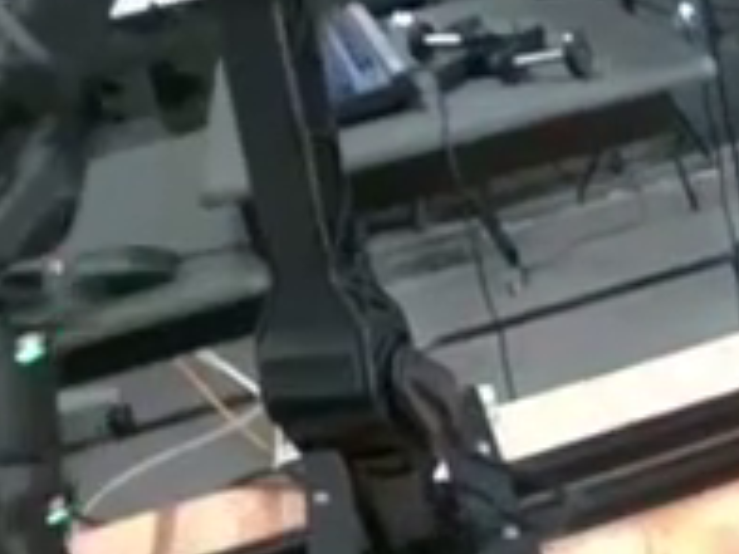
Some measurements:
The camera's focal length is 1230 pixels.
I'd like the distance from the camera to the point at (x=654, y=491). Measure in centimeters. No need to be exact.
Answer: Approximately 71 cm.
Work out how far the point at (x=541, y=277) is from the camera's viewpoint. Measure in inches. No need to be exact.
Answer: Approximately 128 in.
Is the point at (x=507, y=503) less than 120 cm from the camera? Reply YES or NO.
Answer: YES.
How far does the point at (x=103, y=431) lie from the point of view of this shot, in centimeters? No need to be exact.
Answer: It's roughly 310 cm from the lens.
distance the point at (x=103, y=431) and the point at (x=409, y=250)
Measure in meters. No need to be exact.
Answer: It's about 1.07 m.
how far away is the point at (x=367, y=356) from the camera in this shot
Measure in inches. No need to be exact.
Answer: Estimated at 26 in.
